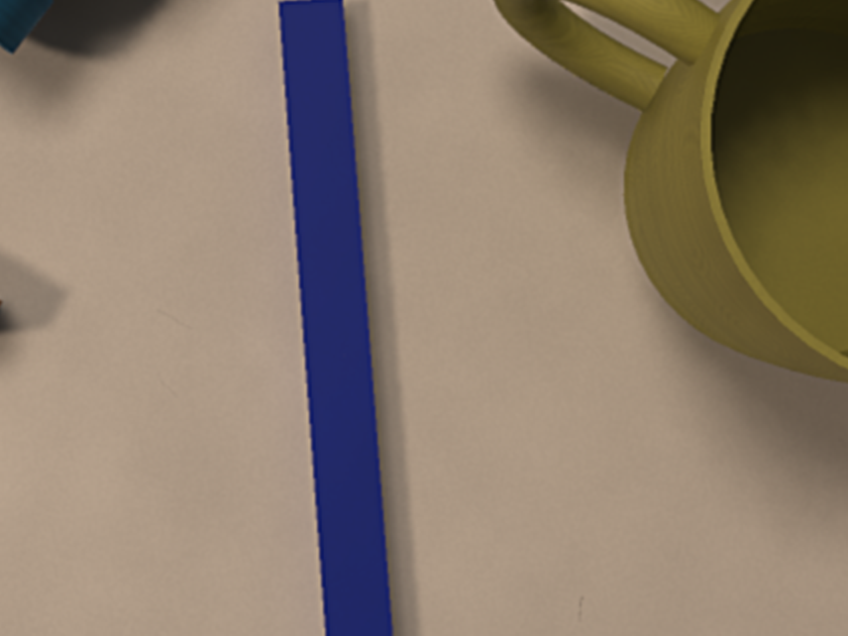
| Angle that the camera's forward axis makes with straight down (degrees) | 4 |
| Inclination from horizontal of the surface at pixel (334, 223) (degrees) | 0 |
